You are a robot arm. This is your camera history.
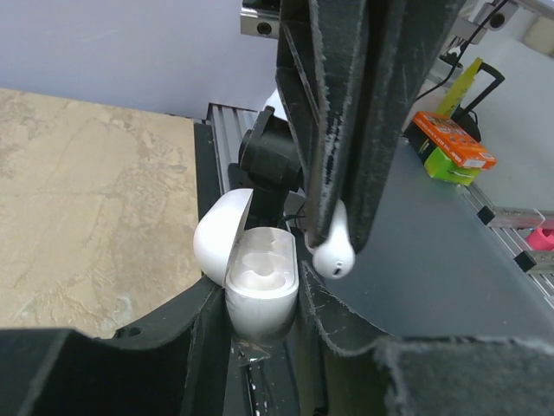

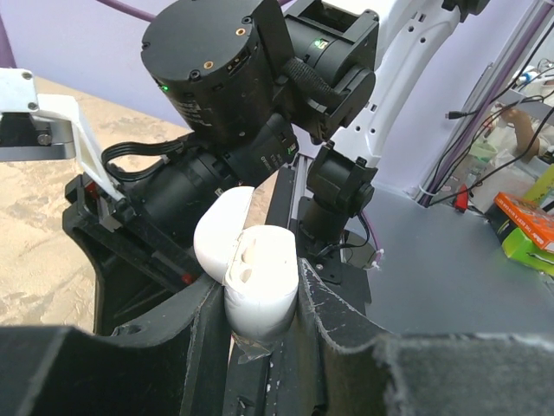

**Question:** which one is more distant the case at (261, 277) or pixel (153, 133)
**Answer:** pixel (153, 133)

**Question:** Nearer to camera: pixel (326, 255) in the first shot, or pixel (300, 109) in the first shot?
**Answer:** pixel (326, 255) in the first shot

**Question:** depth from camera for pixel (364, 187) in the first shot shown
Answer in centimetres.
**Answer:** 9.9 centimetres

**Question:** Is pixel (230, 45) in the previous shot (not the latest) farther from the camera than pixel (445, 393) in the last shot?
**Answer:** yes

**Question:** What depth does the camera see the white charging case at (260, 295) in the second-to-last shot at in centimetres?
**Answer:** 10.1 centimetres

